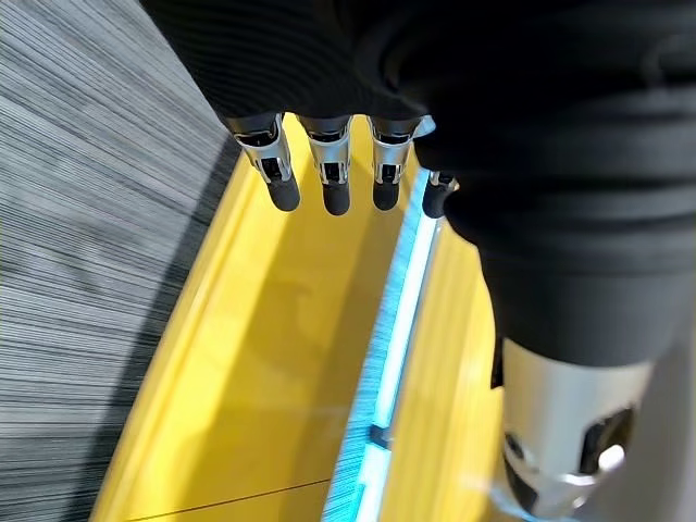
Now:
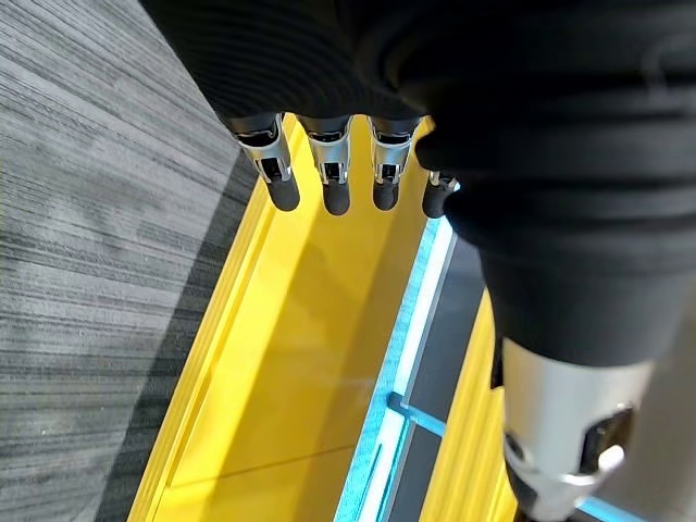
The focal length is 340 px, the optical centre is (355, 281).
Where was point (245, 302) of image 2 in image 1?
[207, 319]
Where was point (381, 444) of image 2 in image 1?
[363, 484]
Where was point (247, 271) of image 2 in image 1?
[210, 287]
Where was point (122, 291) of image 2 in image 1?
[82, 314]
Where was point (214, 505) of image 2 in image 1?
out of view
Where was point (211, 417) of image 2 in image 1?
[167, 443]
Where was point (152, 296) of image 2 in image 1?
[114, 319]
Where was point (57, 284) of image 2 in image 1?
[9, 305]
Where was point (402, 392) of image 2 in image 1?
[385, 424]
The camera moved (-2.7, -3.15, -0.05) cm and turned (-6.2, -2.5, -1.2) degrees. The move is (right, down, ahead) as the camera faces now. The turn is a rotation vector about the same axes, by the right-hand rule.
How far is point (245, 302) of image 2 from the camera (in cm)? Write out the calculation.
Match in image 1: (207, 319)
Lens distortion: small
Without the rotation = (207, 319) rotated by (6.2, 2.5, 1.2) degrees = (225, 279)
Disparity in y = 279 - 302 = -23 px
Pixels from centre = 279 - 281 = -2 px
Depth = (focal length * move down - pixels from centre * move ahead) / disparity = (340 * (-3.15) - (-2) * (-0.05)) / (-23) = (-1071 - 0.1) / (-23) = -1071.1 / (-23) = 46.6 cm
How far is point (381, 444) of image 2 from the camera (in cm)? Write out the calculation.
Match in image 1: (363, 484)
Lens distortion: small
Without the rotation = (363, 484) rotated by (6.2, 2.5, 1.2) degrees = (373, 437)
Disparity in x = 373 - 381 = -8 px, too small to triangulate
Depth by eye ≈ 110.6 cm
